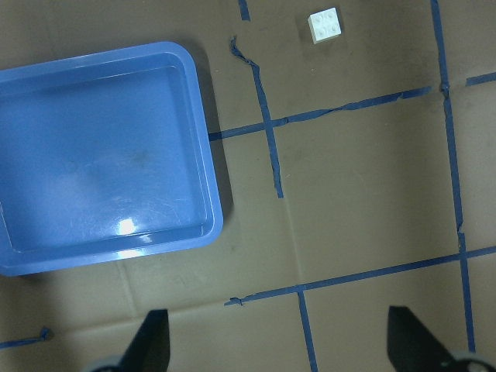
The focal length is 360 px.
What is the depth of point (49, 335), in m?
0.542
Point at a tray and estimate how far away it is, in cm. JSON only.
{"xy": [100, 155], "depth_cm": 49.0}
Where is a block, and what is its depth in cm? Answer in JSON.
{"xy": [324, 25], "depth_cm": 43.9}
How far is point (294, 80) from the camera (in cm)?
47.2
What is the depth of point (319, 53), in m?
0.465
